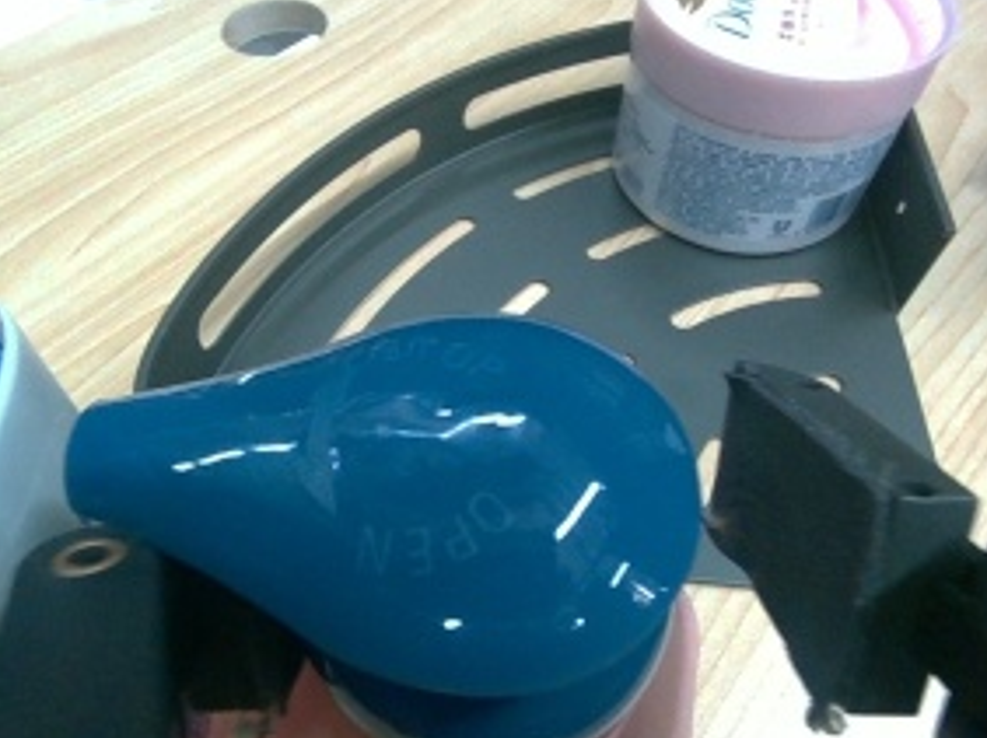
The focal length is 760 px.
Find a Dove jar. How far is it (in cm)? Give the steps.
Pixel: (782, 57)
Edges: (621, 113), (908, 113)
Size in pixels = 908 − 621 = 287 px
True size ≈ 8.8 cm
Distance from the camera = focal length × true size / size in pixels = 760 × 8.8 / 287 = 23.3 cm
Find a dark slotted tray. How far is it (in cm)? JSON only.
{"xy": [481, 243], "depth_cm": 27.4}
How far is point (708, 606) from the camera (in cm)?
20.0
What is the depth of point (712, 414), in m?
0.233
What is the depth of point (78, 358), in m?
0.248
